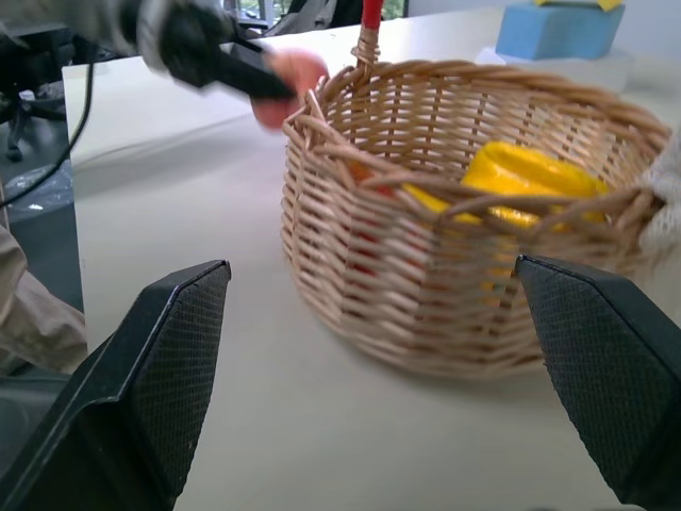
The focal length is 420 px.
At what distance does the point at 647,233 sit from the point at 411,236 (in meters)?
0.079

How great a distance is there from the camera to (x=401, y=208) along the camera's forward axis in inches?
5.86

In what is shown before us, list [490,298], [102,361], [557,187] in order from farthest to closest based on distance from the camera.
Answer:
[557,187] → [490,298] → [102,361]

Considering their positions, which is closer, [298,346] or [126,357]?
[126,357]

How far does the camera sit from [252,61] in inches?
11.44

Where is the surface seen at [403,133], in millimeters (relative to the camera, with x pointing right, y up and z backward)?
(49, 85, -296)

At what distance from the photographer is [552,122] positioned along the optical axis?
271 millimetres

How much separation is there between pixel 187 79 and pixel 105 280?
0.485ft

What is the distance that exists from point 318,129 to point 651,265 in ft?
0.455

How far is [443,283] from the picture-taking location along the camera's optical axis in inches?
6.16

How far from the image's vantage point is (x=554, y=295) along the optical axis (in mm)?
88

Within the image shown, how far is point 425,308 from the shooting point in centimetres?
16.5

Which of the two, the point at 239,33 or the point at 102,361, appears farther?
the point at 239,33

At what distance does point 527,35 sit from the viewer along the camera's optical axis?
0.470 metres

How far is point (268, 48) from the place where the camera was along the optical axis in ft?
1.023

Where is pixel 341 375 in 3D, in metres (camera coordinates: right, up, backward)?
(0.003, -0.057, -0.198)

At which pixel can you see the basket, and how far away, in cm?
(426, 309), 16.5 cm

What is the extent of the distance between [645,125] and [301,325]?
213 mm
